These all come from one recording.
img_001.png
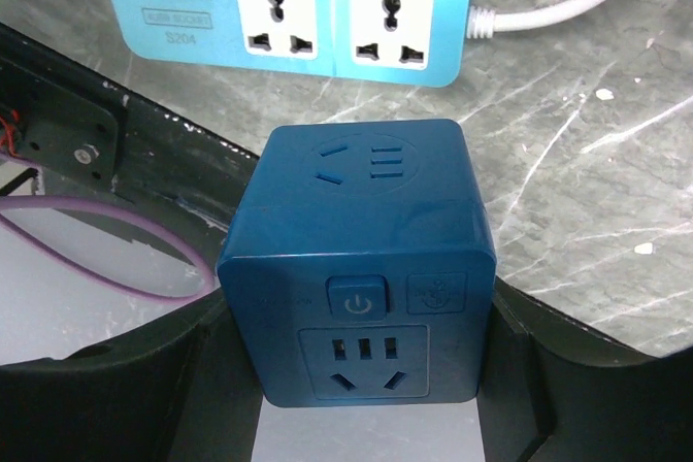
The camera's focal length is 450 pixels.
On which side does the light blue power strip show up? left
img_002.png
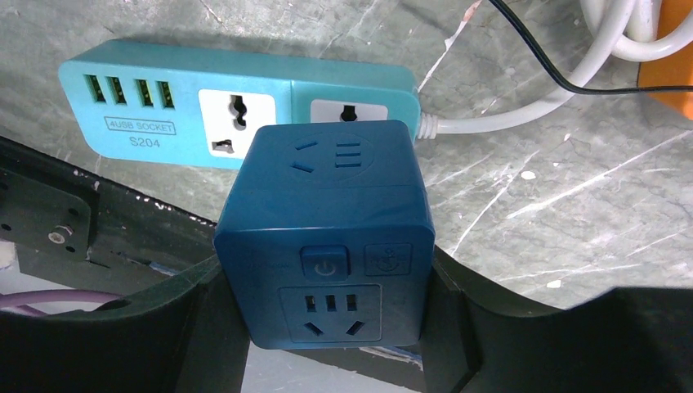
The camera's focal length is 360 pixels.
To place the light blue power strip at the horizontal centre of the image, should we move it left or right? right
